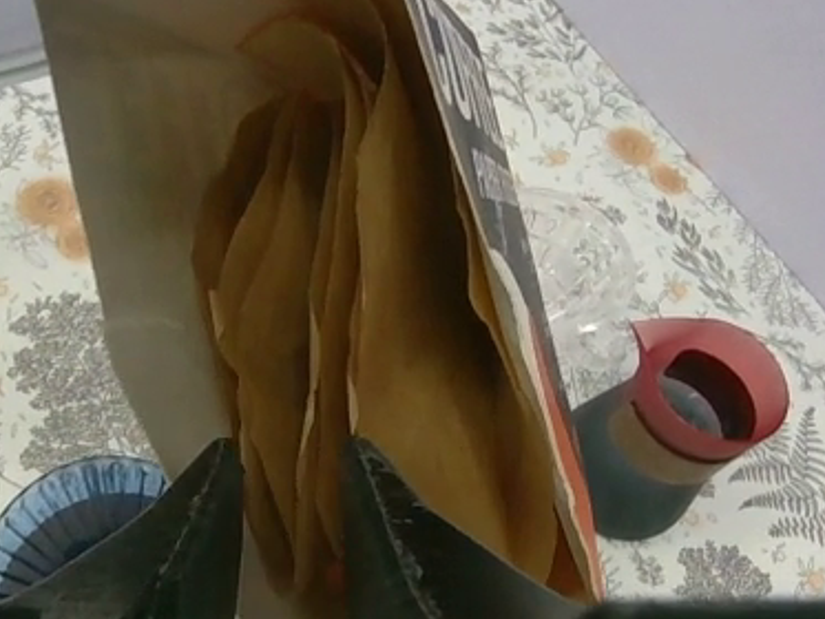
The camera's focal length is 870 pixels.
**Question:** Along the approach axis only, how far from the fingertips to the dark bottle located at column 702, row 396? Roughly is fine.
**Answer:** The fingertips would draw even with the dark bottle located at column 702, row 396 after a forward move of 7 inches.

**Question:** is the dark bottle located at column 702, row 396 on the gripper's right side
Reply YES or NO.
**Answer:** YES

